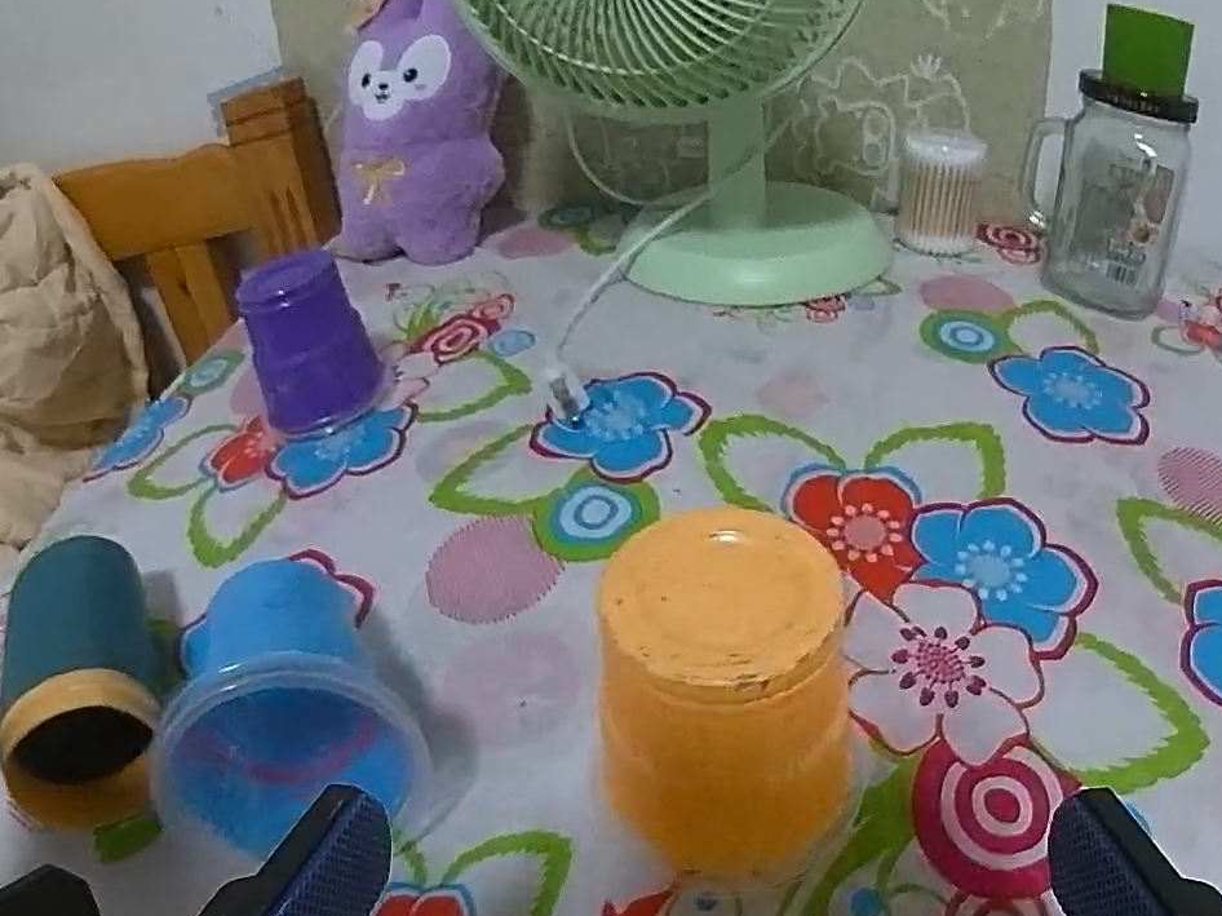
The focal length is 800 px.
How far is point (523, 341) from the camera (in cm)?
40.7
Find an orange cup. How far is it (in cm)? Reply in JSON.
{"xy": [724, 685], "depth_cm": 15.2}
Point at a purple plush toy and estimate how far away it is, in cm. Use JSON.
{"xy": [412, 124], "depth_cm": 43.8}
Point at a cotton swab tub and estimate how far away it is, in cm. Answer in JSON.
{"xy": [938, 190], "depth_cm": 44.5}
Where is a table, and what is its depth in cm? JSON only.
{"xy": [1114, 589], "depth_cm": 26.4}
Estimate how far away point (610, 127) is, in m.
0.521
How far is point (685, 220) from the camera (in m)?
0.461
